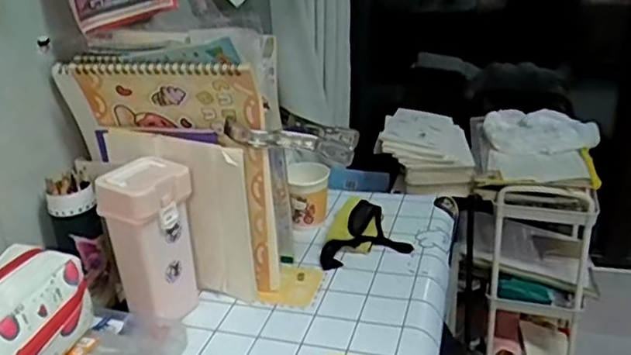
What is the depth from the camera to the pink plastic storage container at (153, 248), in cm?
65.6
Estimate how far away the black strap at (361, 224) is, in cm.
80.9
